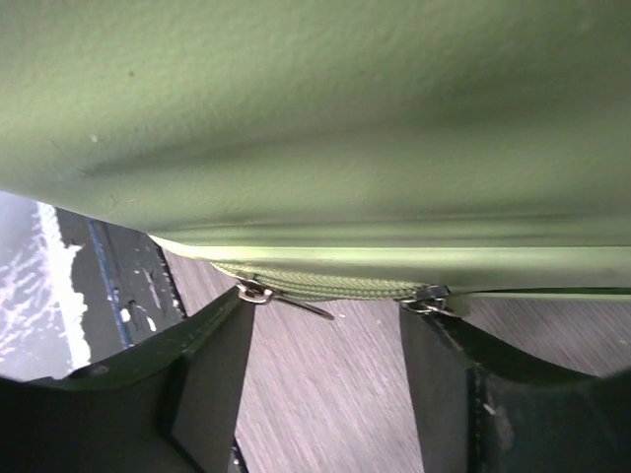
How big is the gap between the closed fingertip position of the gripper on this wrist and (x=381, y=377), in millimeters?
110

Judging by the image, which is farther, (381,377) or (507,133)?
(381,377)

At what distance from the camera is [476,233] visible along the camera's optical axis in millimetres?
86

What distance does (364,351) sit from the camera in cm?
24.4

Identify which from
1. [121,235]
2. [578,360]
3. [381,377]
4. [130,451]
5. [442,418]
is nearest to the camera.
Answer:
[130,451]

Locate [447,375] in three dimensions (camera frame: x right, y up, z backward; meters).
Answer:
(0.028, -0.029, -0.088)

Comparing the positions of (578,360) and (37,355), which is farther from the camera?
(37,355)

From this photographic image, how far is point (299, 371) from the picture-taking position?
0.264 m

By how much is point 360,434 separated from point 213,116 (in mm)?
216

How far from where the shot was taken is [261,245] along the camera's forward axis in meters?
0.107

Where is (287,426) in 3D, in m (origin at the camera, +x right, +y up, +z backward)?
(-0.017, -0.116, -0.260)

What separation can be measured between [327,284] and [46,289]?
404 mm

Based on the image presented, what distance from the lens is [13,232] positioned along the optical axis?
478 millimetres

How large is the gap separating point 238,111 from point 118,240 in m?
0.356

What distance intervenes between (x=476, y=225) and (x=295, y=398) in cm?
20.9

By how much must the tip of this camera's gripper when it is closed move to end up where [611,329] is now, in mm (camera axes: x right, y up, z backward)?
(131, -22, -37)

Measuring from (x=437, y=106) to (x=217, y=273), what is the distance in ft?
0.888

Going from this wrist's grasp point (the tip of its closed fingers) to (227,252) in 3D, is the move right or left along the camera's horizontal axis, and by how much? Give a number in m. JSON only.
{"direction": "left", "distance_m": 0.026}

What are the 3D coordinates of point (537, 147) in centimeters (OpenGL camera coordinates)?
(3.3, 1.3, -6.2)

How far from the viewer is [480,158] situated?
6.6 cm

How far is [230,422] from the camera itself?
0.117 m

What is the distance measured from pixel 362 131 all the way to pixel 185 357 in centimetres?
5.5

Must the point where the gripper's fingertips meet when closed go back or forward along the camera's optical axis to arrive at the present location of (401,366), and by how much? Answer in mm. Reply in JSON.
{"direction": "forward", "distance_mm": 82}

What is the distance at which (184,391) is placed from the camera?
8.1 centimetres

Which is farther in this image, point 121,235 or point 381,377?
point 121,235

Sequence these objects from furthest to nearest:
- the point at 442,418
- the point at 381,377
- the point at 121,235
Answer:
1. the point at 121,235
2. the point at 381,377
3. the point at 442,418

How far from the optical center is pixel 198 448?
0.293 ft
